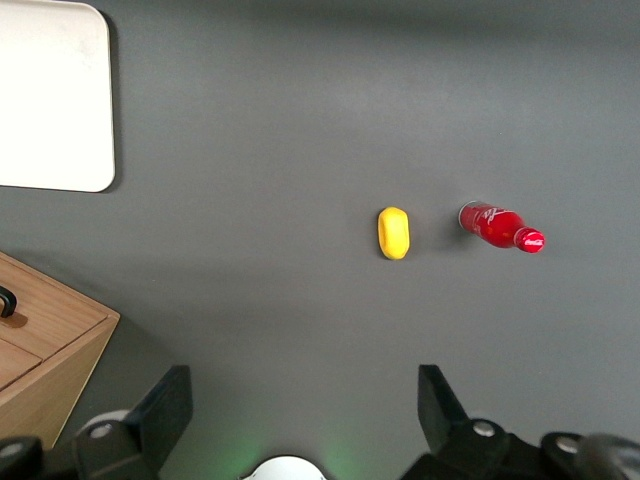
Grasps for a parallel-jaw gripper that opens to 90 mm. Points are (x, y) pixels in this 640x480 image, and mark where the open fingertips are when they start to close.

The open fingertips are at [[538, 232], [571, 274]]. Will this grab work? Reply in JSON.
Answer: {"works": false, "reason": "finger_hits_object"}

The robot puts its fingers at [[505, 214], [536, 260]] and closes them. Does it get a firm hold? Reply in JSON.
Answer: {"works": true}

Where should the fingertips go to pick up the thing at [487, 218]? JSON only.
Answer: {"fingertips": [[506, 253], [524, 216]]}

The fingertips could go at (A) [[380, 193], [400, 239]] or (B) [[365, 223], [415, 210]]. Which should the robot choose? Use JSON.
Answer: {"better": "B", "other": "finger_hits_object"}

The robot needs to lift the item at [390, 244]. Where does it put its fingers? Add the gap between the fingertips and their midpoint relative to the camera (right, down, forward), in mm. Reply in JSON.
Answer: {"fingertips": [[372, 232], [411, 230]], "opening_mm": 62, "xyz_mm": [106, -14, 606]}

